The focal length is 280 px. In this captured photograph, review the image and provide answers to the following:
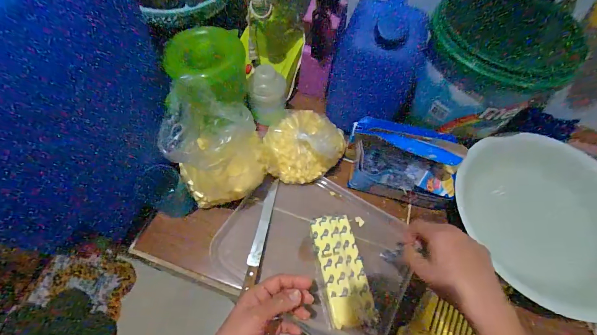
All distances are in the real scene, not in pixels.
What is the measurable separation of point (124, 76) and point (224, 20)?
0.724ft

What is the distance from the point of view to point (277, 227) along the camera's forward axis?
1.659 feet

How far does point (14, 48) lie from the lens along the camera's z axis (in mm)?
321

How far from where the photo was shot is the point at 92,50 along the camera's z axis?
1.323 ft

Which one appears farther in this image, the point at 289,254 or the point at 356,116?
the point at 356,116

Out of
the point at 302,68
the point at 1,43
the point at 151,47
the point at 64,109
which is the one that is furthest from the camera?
the point at 302,68

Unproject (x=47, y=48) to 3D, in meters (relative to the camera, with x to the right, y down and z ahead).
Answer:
(-0.316, -0.150, 0.353)

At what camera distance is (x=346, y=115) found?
0.580 meters

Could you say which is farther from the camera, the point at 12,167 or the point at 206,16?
the point at 206,16

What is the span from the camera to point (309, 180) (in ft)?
1.738

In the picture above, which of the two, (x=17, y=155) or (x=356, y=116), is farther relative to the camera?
(x=356, y=116)

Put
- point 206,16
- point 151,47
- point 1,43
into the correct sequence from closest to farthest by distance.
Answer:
point 1,43 → point 151,47 → point 206,16

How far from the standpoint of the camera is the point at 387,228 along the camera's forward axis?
500mm

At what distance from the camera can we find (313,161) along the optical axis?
518 mm

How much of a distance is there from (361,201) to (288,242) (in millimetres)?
157

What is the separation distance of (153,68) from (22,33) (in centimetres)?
17.6

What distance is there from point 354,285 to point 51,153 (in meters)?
0.459

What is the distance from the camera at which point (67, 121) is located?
38.9cm

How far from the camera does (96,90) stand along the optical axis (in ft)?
1.377

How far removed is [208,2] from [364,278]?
0.559m

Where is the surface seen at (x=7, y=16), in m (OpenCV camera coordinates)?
(-0.325, -0.168, 0.312)

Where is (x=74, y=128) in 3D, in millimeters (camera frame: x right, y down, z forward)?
(-323, -56, 403)

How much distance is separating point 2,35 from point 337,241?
19.60 inches
